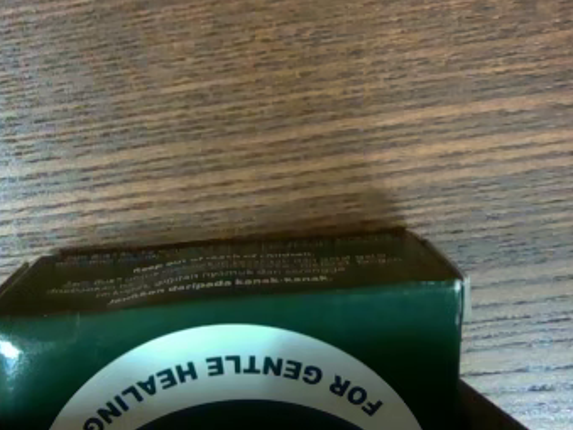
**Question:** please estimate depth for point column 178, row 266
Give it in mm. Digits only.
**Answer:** 84

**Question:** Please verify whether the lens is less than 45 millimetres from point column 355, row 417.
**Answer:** no

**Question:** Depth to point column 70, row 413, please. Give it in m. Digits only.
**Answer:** 0.071

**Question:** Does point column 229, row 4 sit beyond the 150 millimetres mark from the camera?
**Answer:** no

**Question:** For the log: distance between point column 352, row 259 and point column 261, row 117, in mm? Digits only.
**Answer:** 27

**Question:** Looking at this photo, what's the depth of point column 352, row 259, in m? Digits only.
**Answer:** 0.081

